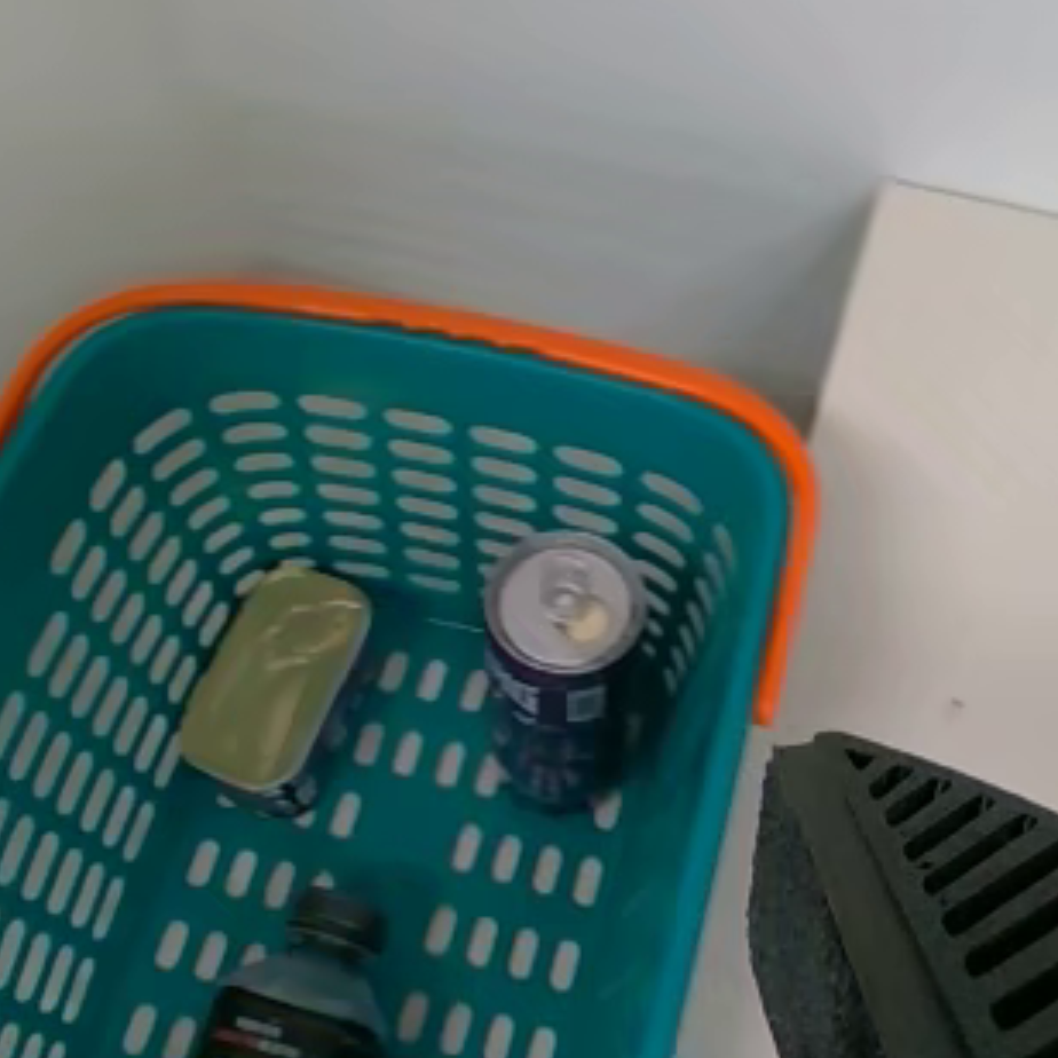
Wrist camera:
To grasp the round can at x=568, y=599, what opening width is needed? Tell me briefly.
The breadth of the round can at x=568, y=599 is about 0.048 meters.
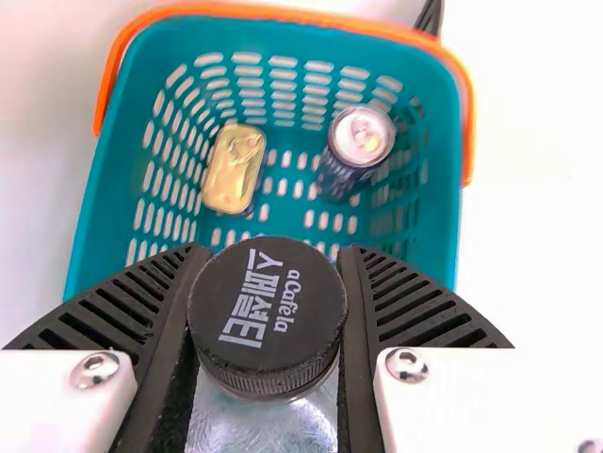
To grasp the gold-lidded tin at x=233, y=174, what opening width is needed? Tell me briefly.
The breadth of the gold-lidded tin at x=233, y=174 is about 0.056 meters.
